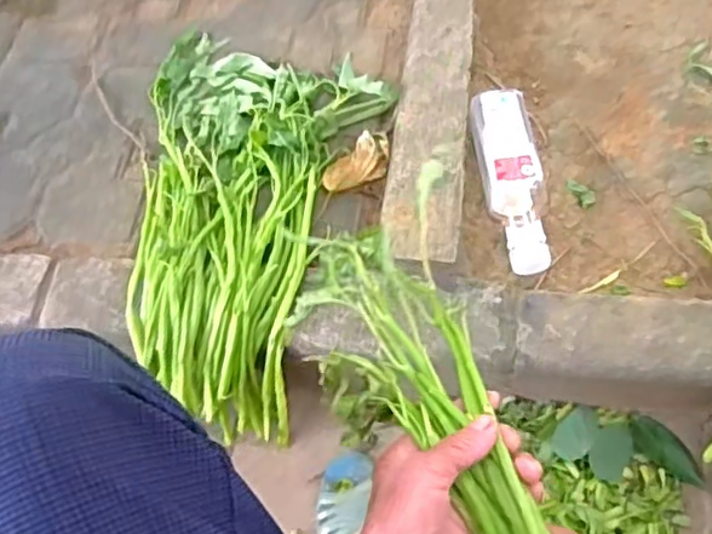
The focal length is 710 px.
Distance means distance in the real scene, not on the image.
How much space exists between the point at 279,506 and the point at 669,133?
58.8cm

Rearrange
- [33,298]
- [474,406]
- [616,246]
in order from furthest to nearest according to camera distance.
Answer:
[33,298] → [616,246] → [474,406]

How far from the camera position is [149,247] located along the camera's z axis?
30.86 inches

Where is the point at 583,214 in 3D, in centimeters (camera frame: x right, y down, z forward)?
(24.9, -5.7, 76.0)

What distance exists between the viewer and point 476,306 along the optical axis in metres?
0.71

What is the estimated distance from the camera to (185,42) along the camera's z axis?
947mm

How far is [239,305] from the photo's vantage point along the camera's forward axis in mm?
724

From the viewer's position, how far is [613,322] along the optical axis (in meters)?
0.68

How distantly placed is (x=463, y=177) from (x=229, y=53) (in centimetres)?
36.2

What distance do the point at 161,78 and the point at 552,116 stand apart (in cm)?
47.8

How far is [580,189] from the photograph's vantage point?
77.1 cm

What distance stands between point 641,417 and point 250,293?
1.428ft

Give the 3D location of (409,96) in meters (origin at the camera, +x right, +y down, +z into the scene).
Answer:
(0.064, -0.196, 0.826)

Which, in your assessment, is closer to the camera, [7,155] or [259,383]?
[259,383]

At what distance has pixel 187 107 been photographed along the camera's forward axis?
89.4 cm

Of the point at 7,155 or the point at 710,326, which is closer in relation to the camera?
the point at 710,326

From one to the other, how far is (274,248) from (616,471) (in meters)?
0.43

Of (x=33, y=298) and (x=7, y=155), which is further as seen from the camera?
(x=7, y=155)

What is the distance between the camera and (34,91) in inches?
37.61

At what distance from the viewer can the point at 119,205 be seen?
33.83 inches

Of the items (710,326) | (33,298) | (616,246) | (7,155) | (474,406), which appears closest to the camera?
(474,406)

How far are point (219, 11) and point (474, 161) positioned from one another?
420 millimetres

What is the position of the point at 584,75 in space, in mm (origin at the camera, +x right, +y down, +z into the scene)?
(275, -230, 836)
